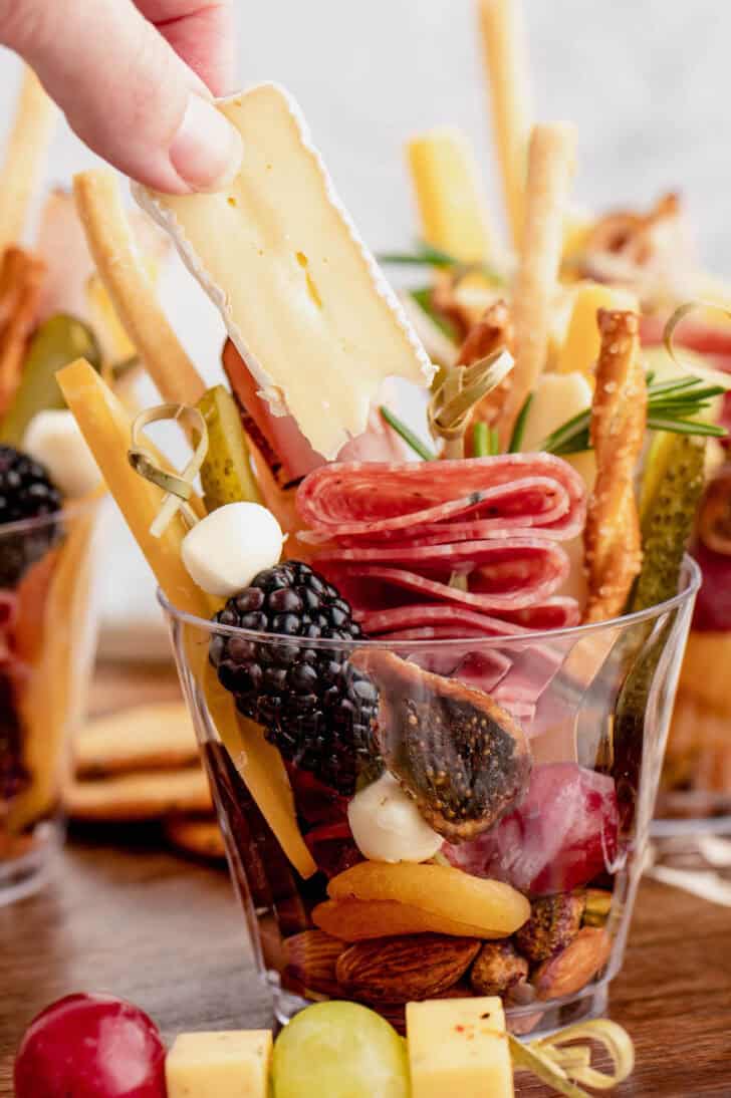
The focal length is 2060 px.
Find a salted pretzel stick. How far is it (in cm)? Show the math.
Location: (615, 467)
Edges: (603, 620), (622, 311)
Size in pixels = √((622 - 603)² + (620 - 311)²) = 310 px
True size ≈ 5.0 cm
Depth = focal length · true size / size in pixels = 2060 · 5.0 / 310 = 33.2 cm
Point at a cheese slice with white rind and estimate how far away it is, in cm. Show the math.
Location: (293, 275)
Edges: (218, 103), (362, 430)
Size in pixels = √((362 - 218)² + (430 - 103)²) = 357 px
True size ≈ 5.5 cm
Depth = focal length · true size / size in pixels = 2060 · 5.5 / 357 = 31.7 cm
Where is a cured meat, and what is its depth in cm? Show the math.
Location: (447, 544)
Edges: (299, 535), (565, 552)
Size in pixels = √((565 - 299)² + (552 - 535)²) = 267 px
True size ≈ 4.1 cm
Depth = focal length · true size / size in pixels = 2060 · 4.1 / 267 = 31.6 cm
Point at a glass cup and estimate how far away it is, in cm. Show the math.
Location: (463, 816)
Edges: (217, 807), (652, 803)
Size in pixels = √((652 - 217)² + (807 - 803)²) = 435 px
True size ≈ 6.6 cm
Depth = focal length · true size / size in pixels = 2060 · 6.6 / 435 = 31.3 cm
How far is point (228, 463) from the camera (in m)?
0.326
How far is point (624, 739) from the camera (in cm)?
32.2
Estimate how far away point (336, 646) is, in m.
0.298
